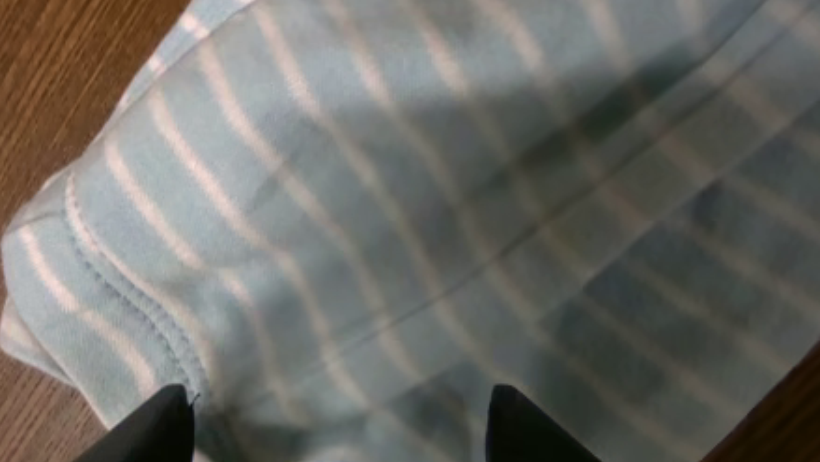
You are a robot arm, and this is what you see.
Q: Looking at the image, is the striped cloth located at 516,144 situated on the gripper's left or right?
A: right
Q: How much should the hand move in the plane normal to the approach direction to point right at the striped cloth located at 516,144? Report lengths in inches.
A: right: 1.1, up: 1.4
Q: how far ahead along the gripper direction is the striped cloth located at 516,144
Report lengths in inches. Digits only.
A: 0.9
